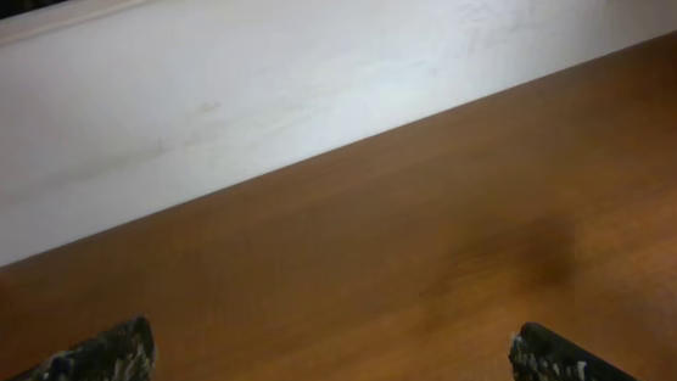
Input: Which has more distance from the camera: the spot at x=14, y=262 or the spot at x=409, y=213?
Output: spot at x=14, y=262
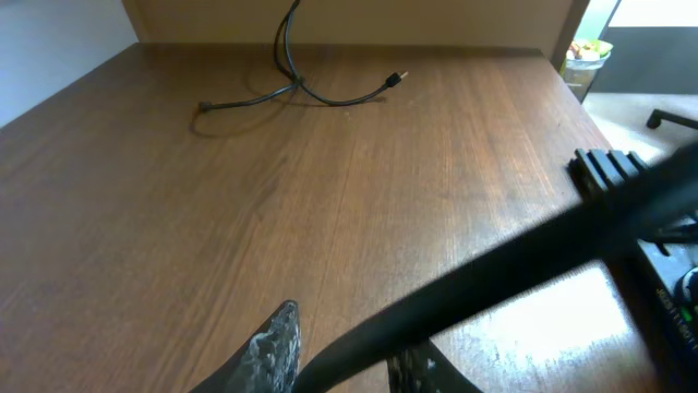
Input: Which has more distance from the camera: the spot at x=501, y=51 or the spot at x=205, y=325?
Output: spot at x=501, y=51
